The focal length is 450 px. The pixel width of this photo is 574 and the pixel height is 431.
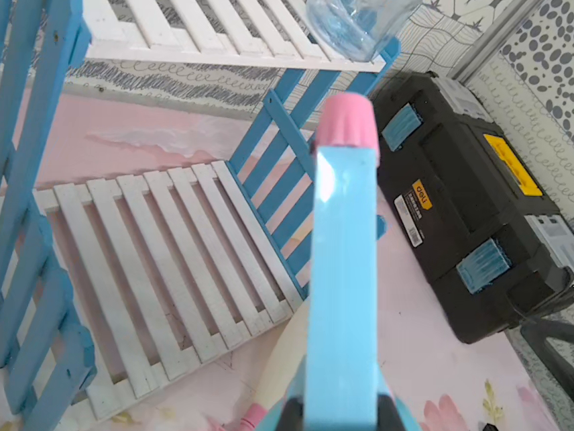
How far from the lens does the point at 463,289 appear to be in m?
0.67

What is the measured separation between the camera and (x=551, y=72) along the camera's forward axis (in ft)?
2.43

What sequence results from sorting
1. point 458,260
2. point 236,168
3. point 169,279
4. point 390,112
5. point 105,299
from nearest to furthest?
point 105,299
point 169,279
point 236,168
point 458,260
point 390,112

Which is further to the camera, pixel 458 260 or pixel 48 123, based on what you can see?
pixel 458 260

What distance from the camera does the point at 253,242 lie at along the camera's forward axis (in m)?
0.57

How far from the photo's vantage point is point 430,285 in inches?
28.48

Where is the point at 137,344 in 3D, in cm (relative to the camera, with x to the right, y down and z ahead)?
(-12.8, 10.4, 43.3)

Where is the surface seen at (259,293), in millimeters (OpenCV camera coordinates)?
(-27, 80, 528)

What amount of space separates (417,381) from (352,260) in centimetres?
56.4

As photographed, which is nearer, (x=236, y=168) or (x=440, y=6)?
(x=236, y=168)

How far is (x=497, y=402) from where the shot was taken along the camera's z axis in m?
0.65

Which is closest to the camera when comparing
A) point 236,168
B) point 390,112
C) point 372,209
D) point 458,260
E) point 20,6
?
point 372,209

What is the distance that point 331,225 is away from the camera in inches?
3.71

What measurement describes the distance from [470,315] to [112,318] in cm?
48.7

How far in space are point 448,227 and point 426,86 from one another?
22.7 cm

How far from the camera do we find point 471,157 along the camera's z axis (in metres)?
0.66

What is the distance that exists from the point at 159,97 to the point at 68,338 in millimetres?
450

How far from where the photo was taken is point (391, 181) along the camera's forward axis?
30.79 inches

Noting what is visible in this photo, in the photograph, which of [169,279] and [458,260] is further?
[458,260]

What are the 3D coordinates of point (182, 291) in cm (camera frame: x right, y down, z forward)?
(-10.2, 6.9, 48.1)

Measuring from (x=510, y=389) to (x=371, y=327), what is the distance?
2.352ft

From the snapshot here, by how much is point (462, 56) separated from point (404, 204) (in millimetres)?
324

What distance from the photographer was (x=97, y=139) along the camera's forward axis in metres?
0.56
